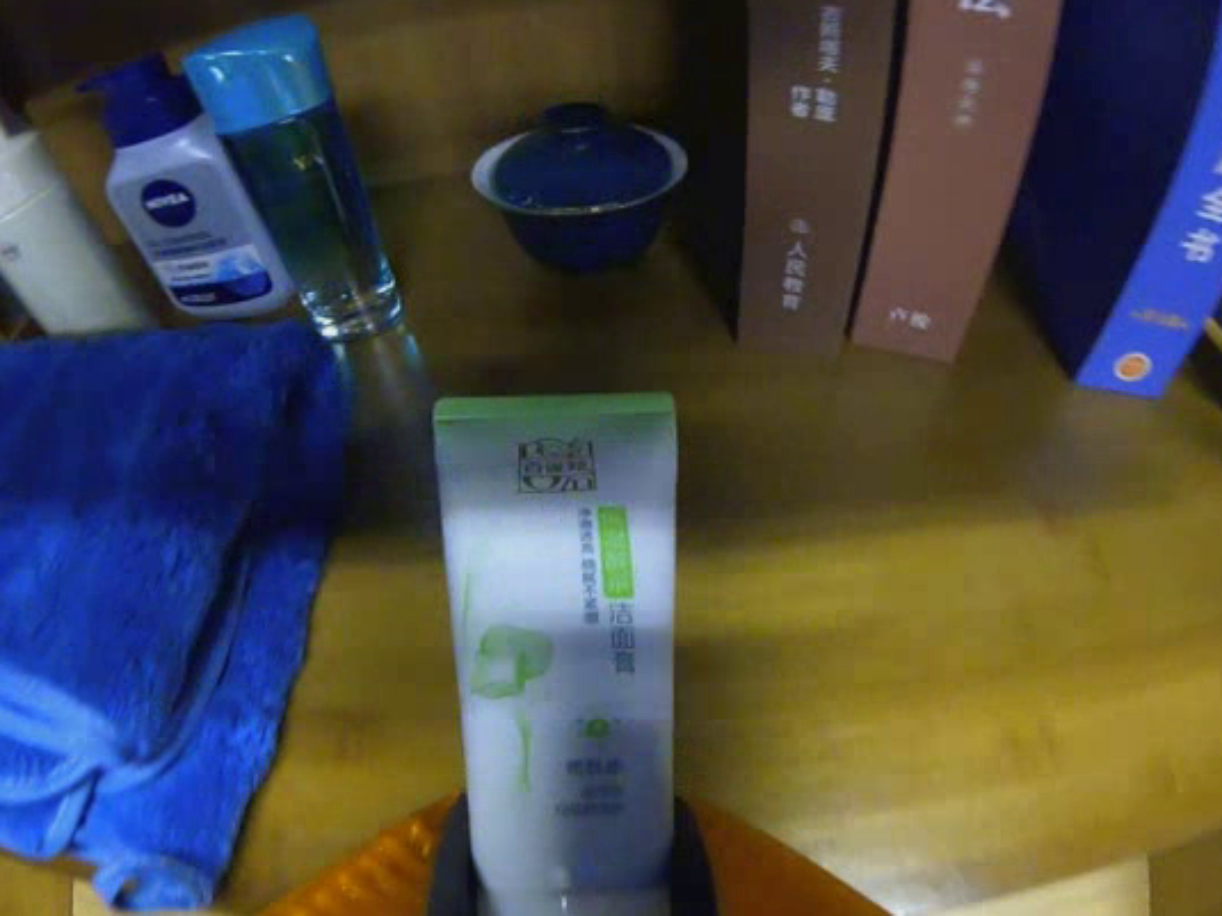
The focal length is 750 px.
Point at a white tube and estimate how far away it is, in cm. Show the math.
Position in the image: (556, 462)
Opposite edges: (462, 706), (672, 700)
Size in pixels = √((672 - 462)² + (706 - 700)²) = 210 px
Real size ≈ 3.4 cm
Depth = focal length · real size / size in pixels = 750 · 3.4 / 210 = 12.1 cm
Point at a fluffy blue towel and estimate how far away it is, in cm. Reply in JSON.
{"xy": [60, 512], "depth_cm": 15.0}
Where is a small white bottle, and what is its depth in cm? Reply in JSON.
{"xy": [7, 188], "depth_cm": 18.3}
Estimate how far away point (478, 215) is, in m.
0.304
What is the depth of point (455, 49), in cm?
26.6
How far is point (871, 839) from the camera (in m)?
0.148
